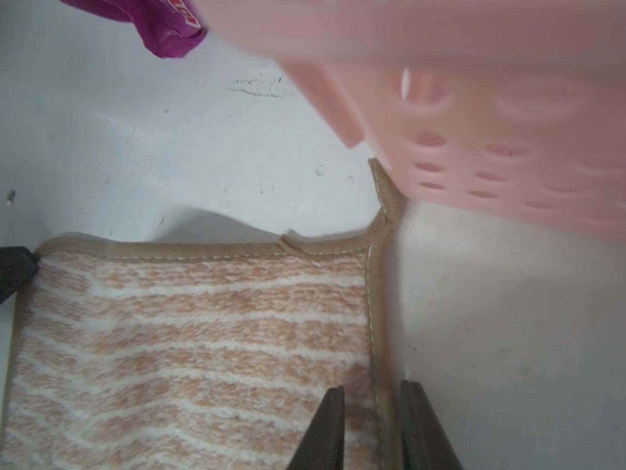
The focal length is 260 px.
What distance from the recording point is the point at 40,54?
0.224 m

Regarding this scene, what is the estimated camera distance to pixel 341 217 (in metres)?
0.115

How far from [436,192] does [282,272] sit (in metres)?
0.072

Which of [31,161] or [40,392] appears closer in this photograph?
[40,392]

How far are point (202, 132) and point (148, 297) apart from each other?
87mm

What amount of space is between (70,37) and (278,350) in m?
0.257

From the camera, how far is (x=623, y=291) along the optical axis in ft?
0.242

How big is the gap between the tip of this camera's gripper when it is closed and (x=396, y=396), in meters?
0.018

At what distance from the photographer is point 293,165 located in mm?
128

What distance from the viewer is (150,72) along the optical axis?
17.6 cm

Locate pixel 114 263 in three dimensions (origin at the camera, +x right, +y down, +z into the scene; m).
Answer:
(-0.110, 0.015, 0.161)

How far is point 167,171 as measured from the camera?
159 mm

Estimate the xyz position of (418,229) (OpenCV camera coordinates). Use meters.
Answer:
(0.043, -0.002, 0.102)

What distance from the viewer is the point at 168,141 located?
0.162 metres

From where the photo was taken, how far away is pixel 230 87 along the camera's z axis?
15.0 cm

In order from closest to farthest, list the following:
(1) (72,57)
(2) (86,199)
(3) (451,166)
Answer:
(3) (451,166) → (2) (86,199) → (1) (72,57)

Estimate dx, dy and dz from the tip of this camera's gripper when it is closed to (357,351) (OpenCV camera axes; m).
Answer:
(0.003, -0.008, 0.013)

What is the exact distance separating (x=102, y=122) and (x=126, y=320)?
12.1 centimetres

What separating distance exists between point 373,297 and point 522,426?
0.064 metres

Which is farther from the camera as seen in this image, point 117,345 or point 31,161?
point 31,161

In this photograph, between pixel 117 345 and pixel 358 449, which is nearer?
pixel 358 449

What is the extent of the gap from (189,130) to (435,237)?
0.465 feet

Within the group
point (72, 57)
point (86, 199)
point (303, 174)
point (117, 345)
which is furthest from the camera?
point (72, 57)

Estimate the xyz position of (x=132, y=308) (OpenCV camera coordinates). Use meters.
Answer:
(-0.095, 0.037, 0.150)

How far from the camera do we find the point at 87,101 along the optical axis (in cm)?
19.5

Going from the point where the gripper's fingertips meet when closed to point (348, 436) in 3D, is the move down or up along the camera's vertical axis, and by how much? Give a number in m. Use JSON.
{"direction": "down", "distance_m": 0.021}

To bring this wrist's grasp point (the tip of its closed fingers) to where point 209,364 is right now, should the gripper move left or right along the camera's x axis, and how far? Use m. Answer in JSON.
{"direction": "left", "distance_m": 0.063}
